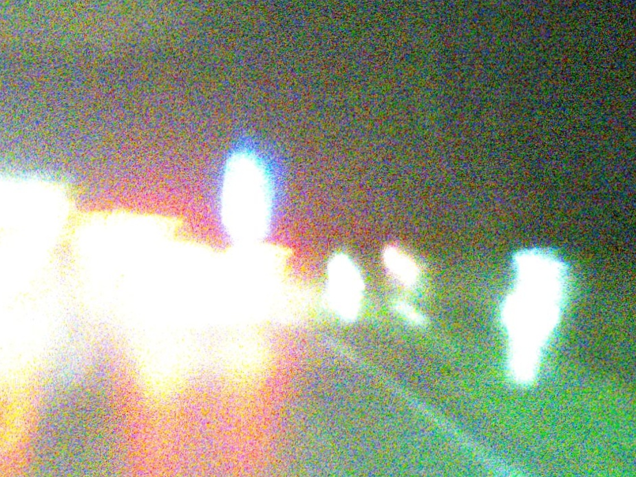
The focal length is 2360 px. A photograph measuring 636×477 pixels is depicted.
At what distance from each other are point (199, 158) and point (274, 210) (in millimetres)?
2724

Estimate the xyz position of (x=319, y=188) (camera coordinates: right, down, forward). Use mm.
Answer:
(30, -1486, 70377)

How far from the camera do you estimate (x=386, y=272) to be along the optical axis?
43.2m

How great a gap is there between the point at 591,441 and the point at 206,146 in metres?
53.7

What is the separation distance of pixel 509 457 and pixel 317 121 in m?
54.2

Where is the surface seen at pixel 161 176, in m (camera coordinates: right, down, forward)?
(-4.66, -1.83, 70.11)

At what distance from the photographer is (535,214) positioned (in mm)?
44470

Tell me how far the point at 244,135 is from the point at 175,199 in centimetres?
279

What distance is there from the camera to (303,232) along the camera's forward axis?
70344 mm

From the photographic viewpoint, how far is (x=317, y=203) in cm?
7046

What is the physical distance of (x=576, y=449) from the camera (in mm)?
16992

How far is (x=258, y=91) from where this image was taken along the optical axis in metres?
70.4

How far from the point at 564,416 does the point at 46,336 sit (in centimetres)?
1829

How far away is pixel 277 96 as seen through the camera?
231ft

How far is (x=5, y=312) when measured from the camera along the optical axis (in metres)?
36.4

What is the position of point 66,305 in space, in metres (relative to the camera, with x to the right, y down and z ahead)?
(-3.91, 1.03, 36.67)

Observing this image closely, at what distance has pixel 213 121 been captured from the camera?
70375 millimetres

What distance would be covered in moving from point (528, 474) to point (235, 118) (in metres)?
55.4
